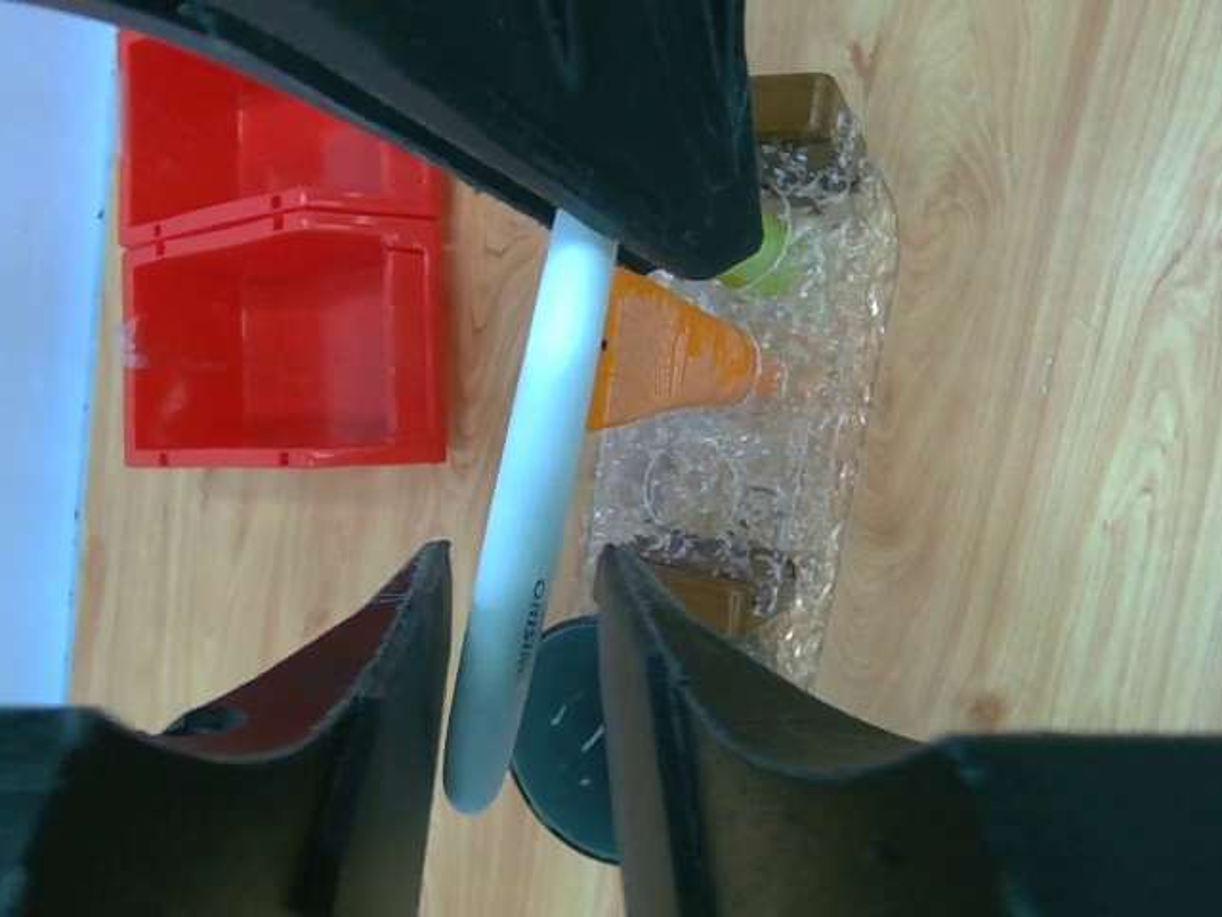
[INFO] width of the toothbrush in scene: 1cm
[INFO] the toothbrush measured length: 8cm
[INFO] distance from camera to the toothbrush: 11cm
